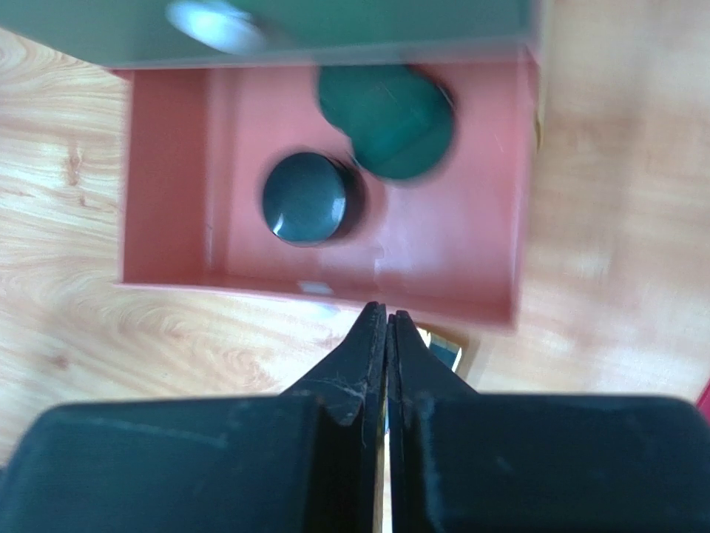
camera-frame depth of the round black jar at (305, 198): 22.4 centimetres
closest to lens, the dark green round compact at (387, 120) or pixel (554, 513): Pixel (554, 513)
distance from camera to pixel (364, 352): 10.4 centimetres
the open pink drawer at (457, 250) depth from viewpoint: 22.7 centimetres
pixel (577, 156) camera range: 27.5 centimetres
